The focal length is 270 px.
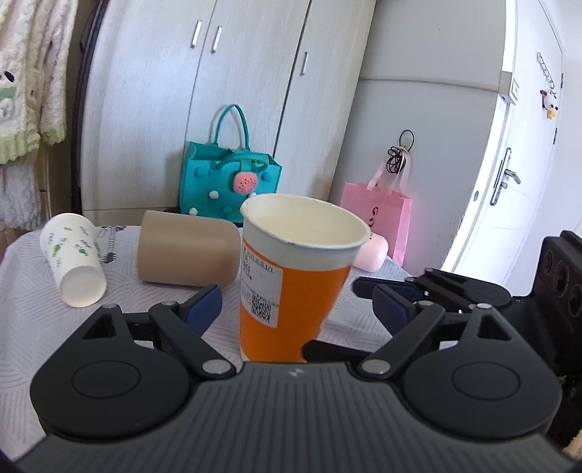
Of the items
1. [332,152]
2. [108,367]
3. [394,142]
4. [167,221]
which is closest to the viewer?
[108,367]

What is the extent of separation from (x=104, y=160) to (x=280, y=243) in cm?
81.3

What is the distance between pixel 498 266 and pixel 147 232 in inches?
57.66

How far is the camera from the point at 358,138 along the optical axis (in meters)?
1.14

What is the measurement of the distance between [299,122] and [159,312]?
3.368 feet

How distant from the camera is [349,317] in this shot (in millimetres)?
294

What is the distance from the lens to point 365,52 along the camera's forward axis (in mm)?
1057

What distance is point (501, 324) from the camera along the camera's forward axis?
0.231 ft

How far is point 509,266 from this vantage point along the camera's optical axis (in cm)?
118.6

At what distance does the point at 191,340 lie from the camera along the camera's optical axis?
7.1 centimetres

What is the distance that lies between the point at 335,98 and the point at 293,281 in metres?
1.08

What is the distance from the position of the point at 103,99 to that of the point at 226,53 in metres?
0.42

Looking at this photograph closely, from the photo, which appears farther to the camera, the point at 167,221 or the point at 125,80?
the point at 125,80

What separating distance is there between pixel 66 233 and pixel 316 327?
0.793 feet

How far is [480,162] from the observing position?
0.67 metres

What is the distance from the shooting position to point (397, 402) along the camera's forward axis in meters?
0.05

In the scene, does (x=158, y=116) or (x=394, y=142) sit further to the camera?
(x=394, y=142)

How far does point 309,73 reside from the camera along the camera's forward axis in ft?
3.06

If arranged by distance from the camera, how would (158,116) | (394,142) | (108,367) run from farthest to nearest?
1. (394,142)
2. (158,116)
3. (108,367)

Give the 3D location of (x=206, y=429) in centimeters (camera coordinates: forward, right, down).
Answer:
(3.9, -1.7, 3.9)

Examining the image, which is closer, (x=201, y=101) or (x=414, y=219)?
(x=201, y=101)

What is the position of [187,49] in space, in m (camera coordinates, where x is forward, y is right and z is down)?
(0.662, -0.332, -0.543)

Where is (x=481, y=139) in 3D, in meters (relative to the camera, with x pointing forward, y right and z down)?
(0.657, 0.573, -0.263)
